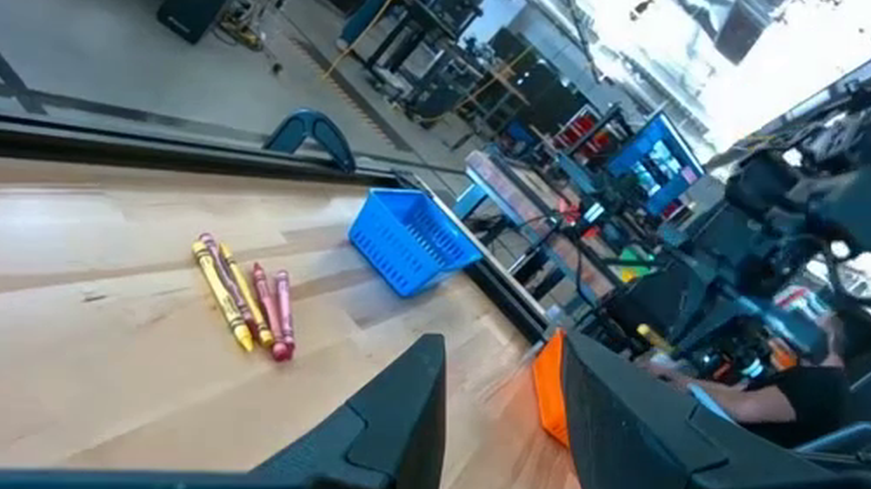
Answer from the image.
Forward gap along the gripper's axis between gripper tips and the yellow crayon at <202, 253> (centimeters)?
About 26.1 cm.
The gripper needs to line up with the red crayon at <279, 348>; what side-to-side move does that take (centimeters)?
Left: 12.8 cm.
Distance the end effector must still advance to draw even with the red crayon at <279, 348> (centimeters)?
About 22.8 cm.
Is the yellow crayon at <202, 253> on the gripper's right or left side?
Left.
Estimate the distance between the fingertips and the blue basket at <407, 237>. [centimeters]
About 44.4 cm.
